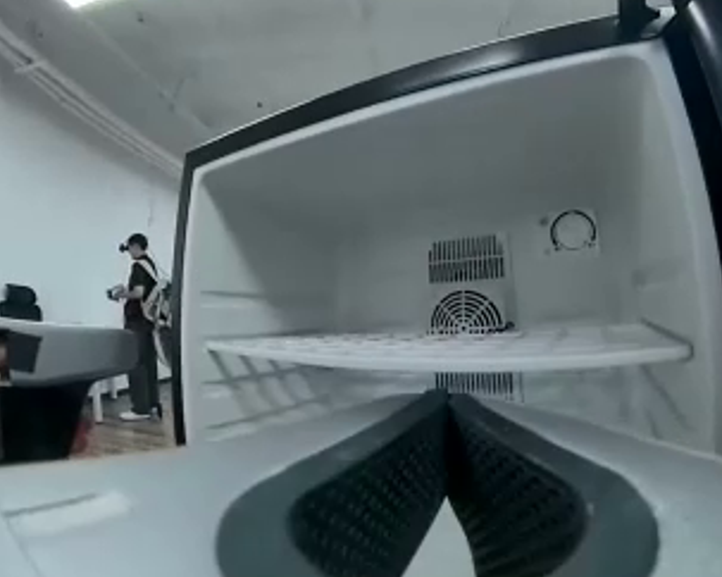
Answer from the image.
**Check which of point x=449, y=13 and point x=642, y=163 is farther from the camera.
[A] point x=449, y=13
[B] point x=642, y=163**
A

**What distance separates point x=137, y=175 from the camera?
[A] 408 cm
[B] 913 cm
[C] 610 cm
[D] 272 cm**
A

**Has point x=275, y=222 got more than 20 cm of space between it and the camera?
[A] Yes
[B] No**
A

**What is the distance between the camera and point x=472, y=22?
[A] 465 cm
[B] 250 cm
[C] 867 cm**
B

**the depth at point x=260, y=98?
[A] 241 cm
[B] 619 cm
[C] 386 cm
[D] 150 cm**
C

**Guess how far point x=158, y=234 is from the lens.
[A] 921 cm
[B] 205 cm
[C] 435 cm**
C

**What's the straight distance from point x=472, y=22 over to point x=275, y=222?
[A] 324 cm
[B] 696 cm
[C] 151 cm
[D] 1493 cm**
A

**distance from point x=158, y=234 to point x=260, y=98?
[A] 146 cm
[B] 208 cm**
B

